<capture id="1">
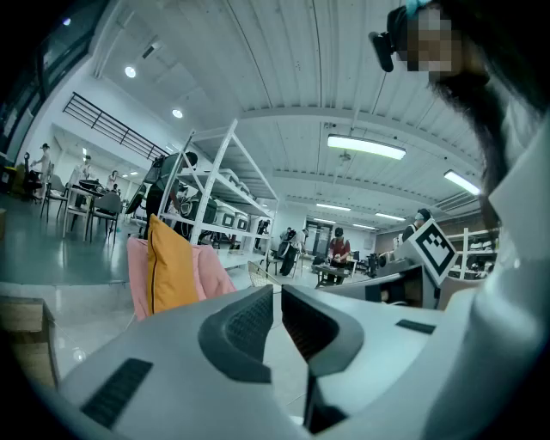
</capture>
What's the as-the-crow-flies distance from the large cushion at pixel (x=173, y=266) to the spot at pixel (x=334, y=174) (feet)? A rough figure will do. Just about 11 ft.
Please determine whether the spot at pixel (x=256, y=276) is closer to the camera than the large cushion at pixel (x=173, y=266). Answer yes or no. No.
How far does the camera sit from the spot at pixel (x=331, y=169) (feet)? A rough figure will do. Approximately 9 ft.
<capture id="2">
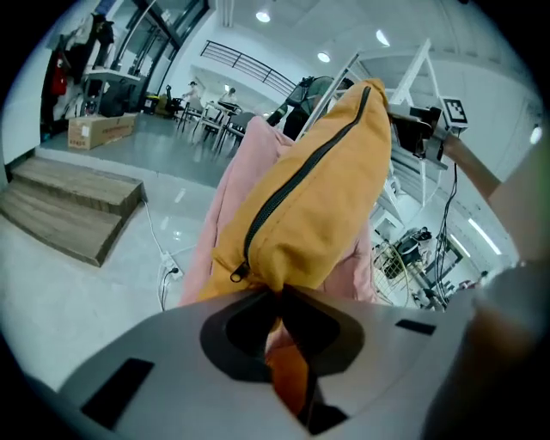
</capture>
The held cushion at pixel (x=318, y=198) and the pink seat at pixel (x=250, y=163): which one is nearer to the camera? That would be the held cushion.
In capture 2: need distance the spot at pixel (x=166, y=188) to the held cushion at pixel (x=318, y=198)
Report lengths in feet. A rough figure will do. ~4 ft
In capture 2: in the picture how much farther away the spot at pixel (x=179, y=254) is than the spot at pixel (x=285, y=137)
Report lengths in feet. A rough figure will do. Looks like 1 ft.
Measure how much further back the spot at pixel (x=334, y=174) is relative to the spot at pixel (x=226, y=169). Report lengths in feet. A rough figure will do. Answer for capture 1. My estimate is 5 ft.
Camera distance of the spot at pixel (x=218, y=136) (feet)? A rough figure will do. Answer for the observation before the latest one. 3 ft, roughly.
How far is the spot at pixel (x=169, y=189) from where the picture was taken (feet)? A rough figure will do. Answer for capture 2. I'd estimate 3 ft.
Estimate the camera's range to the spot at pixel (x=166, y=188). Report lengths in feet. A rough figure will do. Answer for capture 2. Around 3 ft.
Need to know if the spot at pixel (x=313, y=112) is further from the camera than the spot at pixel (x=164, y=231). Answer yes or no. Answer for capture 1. Yes.
